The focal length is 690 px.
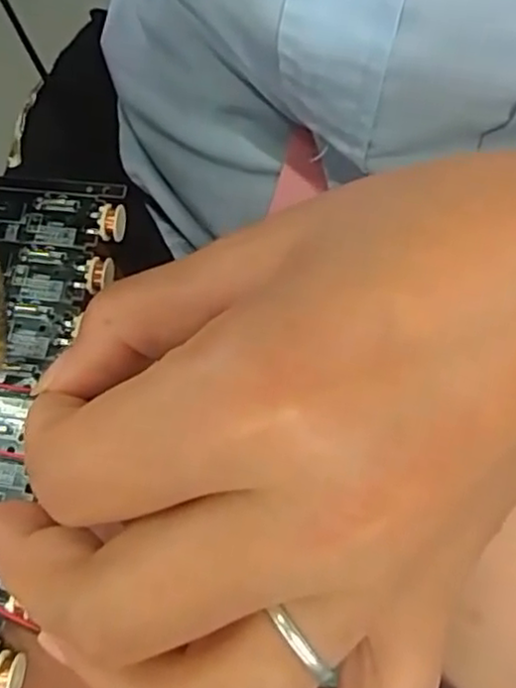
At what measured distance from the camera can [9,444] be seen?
0.533 ft

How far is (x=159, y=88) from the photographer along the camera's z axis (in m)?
0.323

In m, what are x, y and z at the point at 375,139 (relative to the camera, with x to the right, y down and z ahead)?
(0.035, -0.062, 0.210)

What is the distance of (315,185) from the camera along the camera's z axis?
0.277 m

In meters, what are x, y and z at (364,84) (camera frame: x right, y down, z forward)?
(0.029, -0.073, 0.192)

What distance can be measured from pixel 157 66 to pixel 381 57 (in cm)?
17.4

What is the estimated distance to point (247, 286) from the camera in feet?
0.427

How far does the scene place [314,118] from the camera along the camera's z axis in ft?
0.717

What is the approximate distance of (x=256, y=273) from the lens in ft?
0.428

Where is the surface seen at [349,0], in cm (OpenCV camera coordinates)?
(2.3, -8.9, 17.7)

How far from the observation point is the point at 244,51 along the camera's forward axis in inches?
8.28

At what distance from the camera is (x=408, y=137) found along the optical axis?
20.7cm

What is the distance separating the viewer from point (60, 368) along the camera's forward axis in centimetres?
14.8
